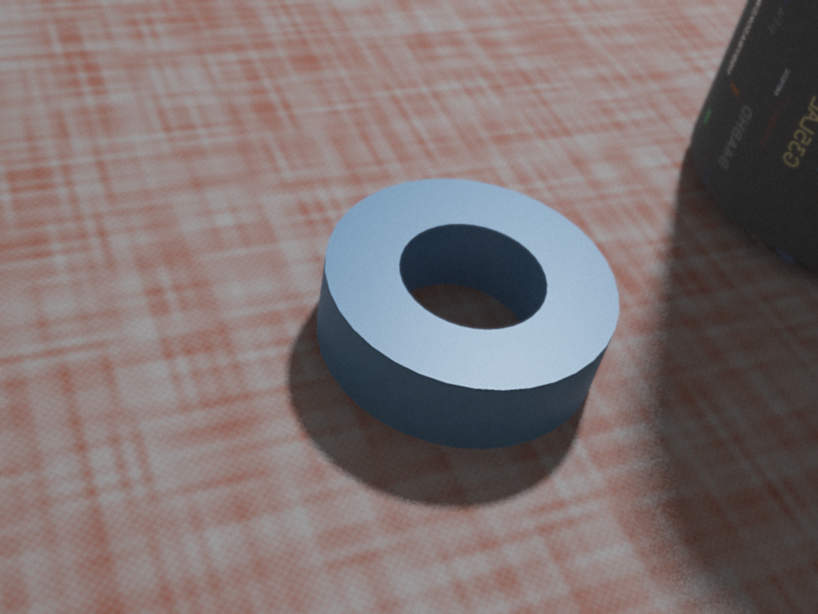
the point at <315, 564> vs the point at <430, 246> farther ... The point at <430, 246>
camera-to-point at <373, 340> distance ... 20.5cm
depth at the point at <697, 137> ... 28.6cm
farther from lens, the point at <423, 596> or the point at <787, 116> ... The point at <787, 116>
the point at <109, 392> range from camera ... 21.0cm
